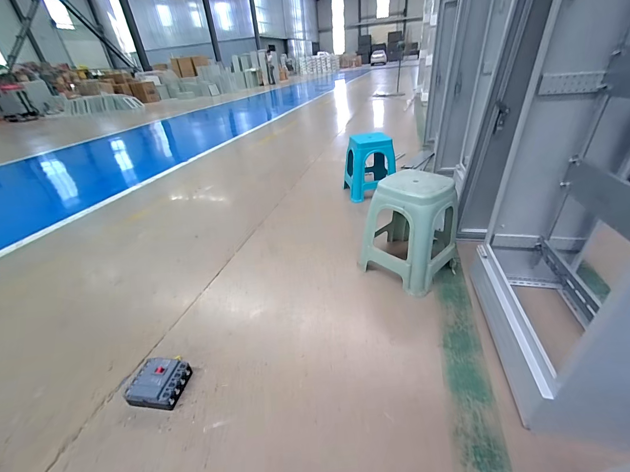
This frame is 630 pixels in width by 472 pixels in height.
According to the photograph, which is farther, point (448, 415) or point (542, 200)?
point (542, 200)

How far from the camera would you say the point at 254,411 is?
902 mm

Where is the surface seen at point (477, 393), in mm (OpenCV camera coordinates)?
(519, 505, 897)

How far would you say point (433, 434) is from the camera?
81.3cm

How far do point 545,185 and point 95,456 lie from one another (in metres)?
1.75

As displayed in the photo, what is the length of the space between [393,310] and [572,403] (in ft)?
1.97

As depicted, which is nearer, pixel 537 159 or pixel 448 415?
pixel 448 415

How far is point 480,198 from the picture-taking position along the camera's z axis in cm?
136.2

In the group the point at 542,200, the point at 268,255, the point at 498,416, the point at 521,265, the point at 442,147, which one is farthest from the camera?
the point at 442,147

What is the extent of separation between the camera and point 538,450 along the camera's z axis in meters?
0.75

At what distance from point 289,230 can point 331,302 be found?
2.051 ft

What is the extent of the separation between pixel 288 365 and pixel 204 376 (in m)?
0.30

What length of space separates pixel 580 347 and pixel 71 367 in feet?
5.49

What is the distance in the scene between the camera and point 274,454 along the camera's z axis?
2.650 ft

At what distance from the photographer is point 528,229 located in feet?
3.91

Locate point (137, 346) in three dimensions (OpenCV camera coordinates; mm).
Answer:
(-721, 450, 1135)

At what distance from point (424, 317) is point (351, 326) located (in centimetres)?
31.5

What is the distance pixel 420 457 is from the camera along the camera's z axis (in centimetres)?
77.1

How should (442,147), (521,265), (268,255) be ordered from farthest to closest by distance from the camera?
(442,147) > (268,255) > (521,265)

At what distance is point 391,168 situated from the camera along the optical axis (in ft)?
6.58

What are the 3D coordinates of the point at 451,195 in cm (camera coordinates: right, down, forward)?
(57.2, -16.8, 117.6)

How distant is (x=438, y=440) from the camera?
802 mm

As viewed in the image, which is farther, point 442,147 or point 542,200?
point 442,147
